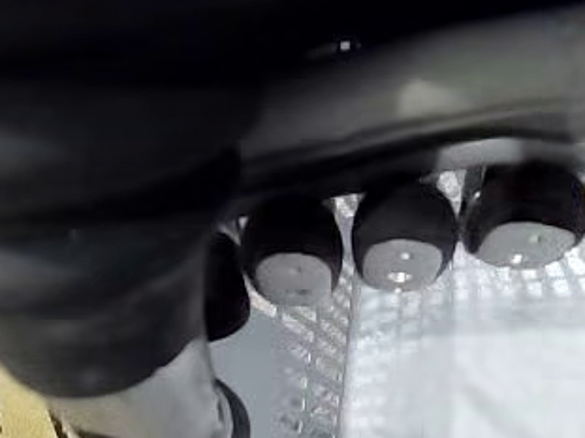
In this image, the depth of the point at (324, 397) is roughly 33.8 cm.
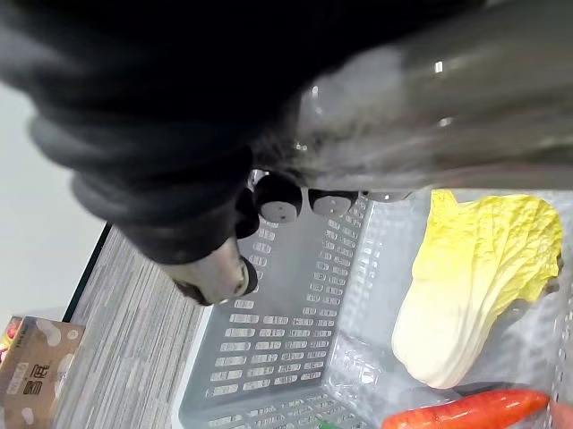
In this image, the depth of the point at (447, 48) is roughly 4.2 cm.
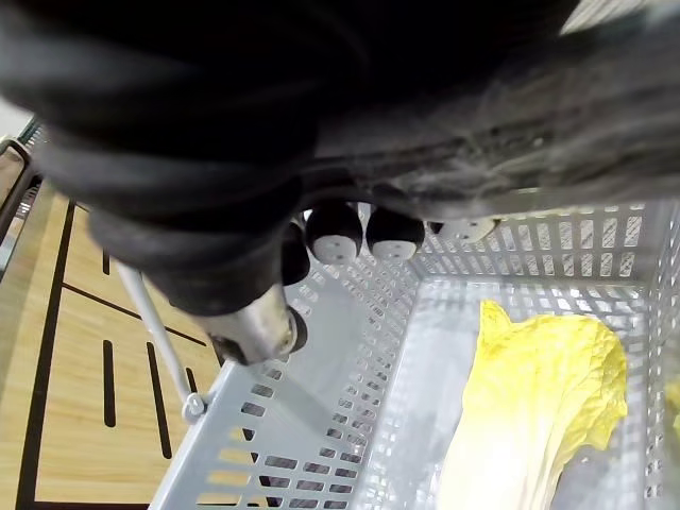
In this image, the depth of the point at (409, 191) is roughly 7.2 cm.
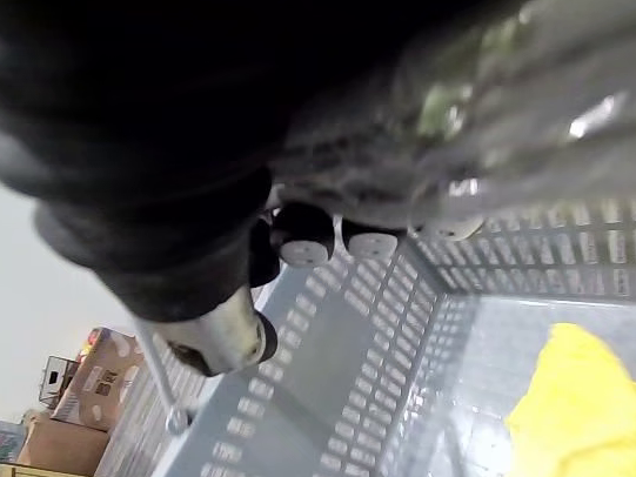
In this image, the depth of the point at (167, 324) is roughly 7.2 cm.
